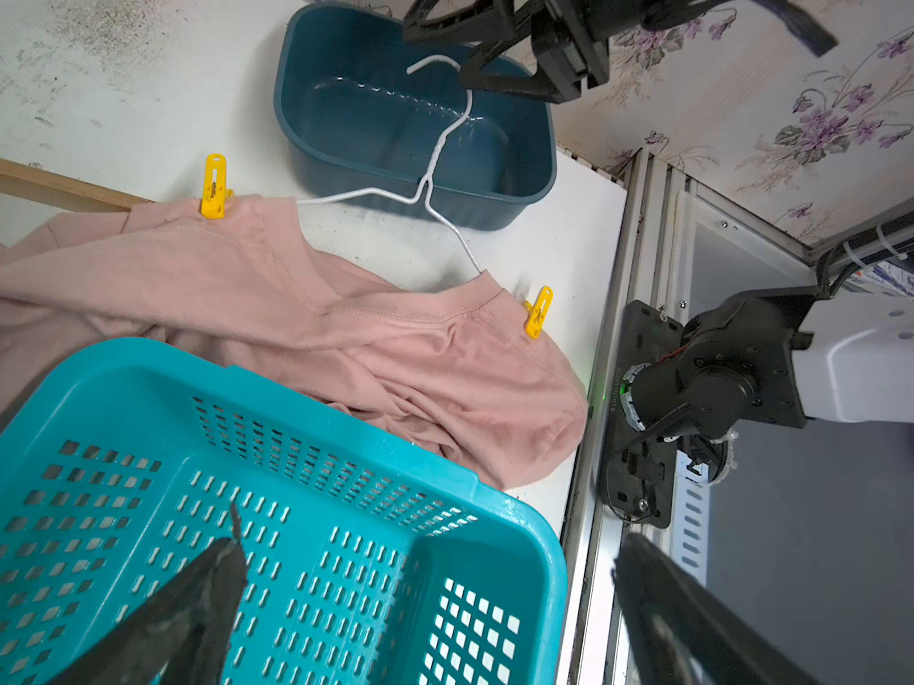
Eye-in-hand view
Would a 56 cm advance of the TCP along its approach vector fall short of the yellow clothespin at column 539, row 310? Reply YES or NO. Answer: NO.
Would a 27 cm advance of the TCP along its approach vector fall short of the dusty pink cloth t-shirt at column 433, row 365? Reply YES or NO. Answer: NO.
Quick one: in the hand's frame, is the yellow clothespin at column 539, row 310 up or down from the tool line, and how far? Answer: Down by 4.4 cm.
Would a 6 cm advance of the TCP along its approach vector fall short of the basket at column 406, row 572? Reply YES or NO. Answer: YES.
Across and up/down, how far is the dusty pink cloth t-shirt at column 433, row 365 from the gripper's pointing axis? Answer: Right by 0.1 cm, down by 6.1 cm.
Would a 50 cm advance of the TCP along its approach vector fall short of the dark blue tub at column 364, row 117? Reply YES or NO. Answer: NO.
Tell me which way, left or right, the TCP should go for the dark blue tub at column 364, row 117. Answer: Left.
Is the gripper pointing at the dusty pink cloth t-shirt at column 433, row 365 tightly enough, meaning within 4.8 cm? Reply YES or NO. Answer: NO.
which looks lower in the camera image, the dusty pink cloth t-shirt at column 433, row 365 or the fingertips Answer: The fingertips.
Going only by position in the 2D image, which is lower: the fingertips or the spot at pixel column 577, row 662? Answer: The spot at pixel column 577, row 662.
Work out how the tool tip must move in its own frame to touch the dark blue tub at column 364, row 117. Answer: Left by 6.8 cm, up by 9.9 cm, forward by 37.7 cm.
